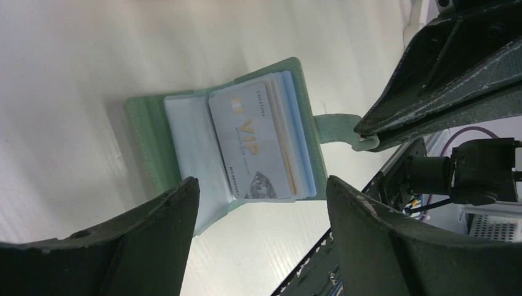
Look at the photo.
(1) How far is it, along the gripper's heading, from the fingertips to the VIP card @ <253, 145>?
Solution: 47 mm.
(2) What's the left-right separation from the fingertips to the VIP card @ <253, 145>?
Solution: Left 6 mm.
